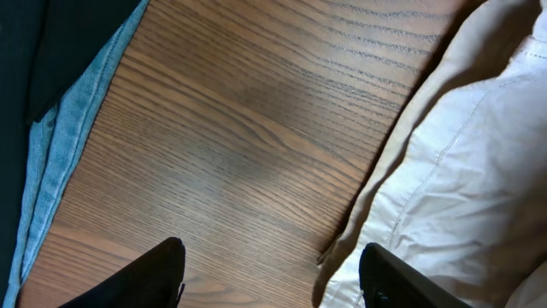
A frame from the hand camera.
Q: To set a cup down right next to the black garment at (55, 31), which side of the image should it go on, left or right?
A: Left.
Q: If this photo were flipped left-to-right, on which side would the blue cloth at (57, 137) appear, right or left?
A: Right.
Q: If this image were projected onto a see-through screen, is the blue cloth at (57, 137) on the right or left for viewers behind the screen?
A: Right.
